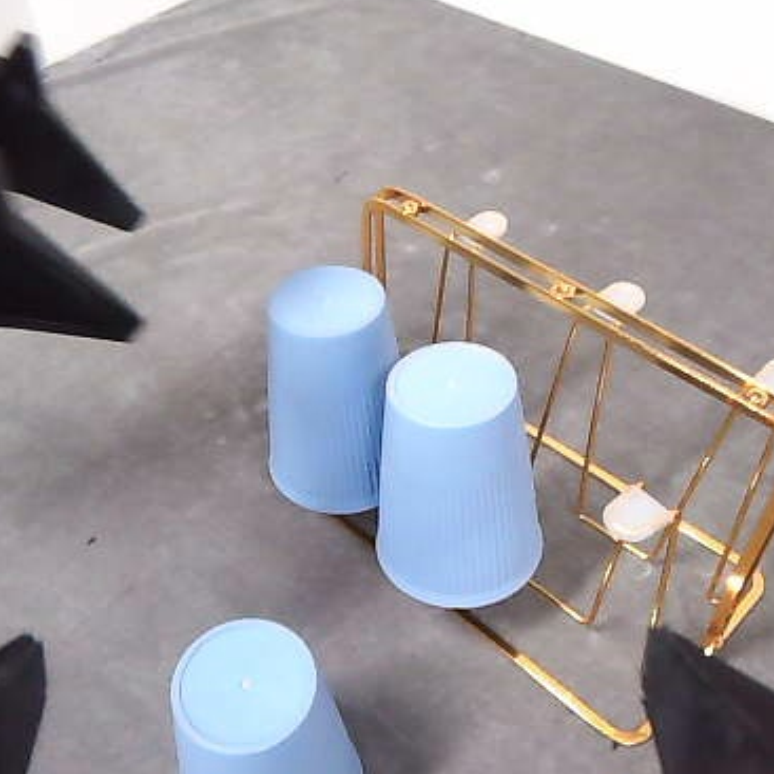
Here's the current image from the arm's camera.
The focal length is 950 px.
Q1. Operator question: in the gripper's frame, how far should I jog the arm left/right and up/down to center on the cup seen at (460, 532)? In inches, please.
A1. right 2.0 inches, then down 4.7 inches

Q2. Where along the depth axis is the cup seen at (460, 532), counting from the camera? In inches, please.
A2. about 16.6 inches

